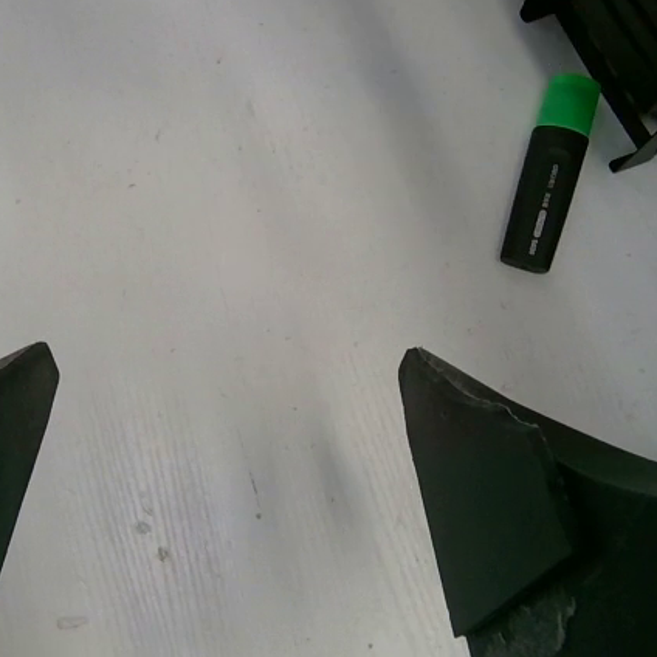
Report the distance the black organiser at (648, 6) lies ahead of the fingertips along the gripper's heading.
Approximately 18.3 centimetres.
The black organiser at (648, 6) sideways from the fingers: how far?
For the black organiser at (648, 6): 17.8 centimetres right.
